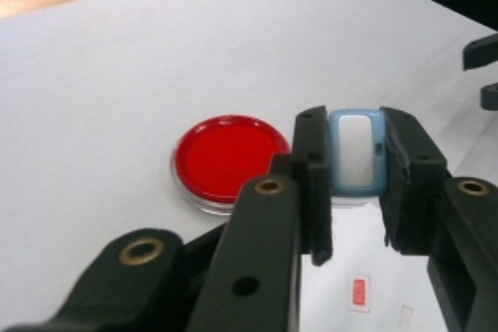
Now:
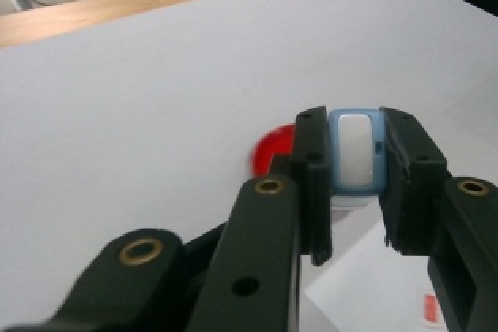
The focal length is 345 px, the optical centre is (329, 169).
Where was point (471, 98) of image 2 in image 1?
[409, 84]
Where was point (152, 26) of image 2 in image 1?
[73, 17]
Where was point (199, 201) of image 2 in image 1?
[120, 200]
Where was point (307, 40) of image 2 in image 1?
[243, 30]
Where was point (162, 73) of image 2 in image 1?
[83, 68]
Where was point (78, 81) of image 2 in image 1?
out of view
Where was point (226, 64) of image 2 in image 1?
[155, 56]
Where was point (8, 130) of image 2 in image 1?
out of view
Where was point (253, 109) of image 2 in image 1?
[183, 103]
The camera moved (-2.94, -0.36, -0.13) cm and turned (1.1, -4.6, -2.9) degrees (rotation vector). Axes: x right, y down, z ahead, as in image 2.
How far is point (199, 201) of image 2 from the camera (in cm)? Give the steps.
In image 1: (120, 200)
Lens distortion: small
With the camera's turn undone = (120, 200) rotated by (-1.1, 4.6, 2.9) degrees = (155, 196)
Shift in x = 155 - 199 = -44 px
Pixels from centre = 155 - 329 = -174 px
Depth = (focal length · move right - pixels from centre · move ahead) / shift = (345 · (-2.94) - (-174) · (-0.13)) / (-44) = (-1014.3 - 22.62) / (-44) = -1036.92 / (-44) = 23.6 cm
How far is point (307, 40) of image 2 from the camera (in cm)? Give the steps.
In image 1: (243, 30)
Lens distortion: small
With the camera's turn undone = (243, 30) rotated by (-1.1, 4.6, 2.9) degrees = (279, 36)
Shift in x = 279 - 307 = -28 px
Pixels from centre = 279 - 329 = -50 px
Depth = (focal length · move right - pixels from centre · move ahead) / shift = (345 · (-2.94) - (-50) · (-0.13)) / (-28) = (-1014.3 - 6.5) / (-28) = -1020.8 / (-28) = 36.5 cm
